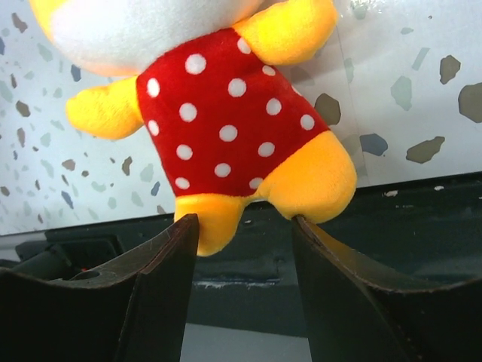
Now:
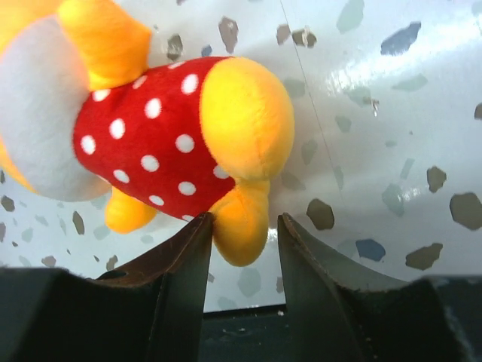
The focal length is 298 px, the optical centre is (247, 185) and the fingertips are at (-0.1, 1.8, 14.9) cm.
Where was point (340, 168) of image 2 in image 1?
[351, 60]
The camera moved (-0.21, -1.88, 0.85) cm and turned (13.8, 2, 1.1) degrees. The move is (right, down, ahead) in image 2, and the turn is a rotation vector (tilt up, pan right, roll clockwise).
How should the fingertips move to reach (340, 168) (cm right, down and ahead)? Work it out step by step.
Same point in image 1: (351, 60)
Lens distortion: small
Without the rotation = (351, 60) rotated by (-13.8, -2, -1.1) degrees = (331, 137)
Parallax in y = 137 − 168 = -31 px
Pixels from centre = 137 − 185 = -48 px
Depth = (focal length × move down − pixels from centre × move ahead) / parallax = (298 × (-1.88) − (-48) × 0.85) / (-31) = (-560.24 − (-40.8)) / (-31) = -519.44 / (-31) = 16.8 cm
Right of the camera = (x − centre x) × depth / focal length = (340 − 247) × 16.8 / 298 = 5.2 cm
Down from the camera = (y − centre y) × depth / focal length = (168 − 185) × 16.8 / 298 = -1.0 cm
From the fingertips = (right, down, depth) − fingertips = (5.2, -1.0, 16.8) − (-0.1, 1.8, 14.9) = (5.3, -2.8, 1.9) cm
Would the fingertips close on that exact spot? no
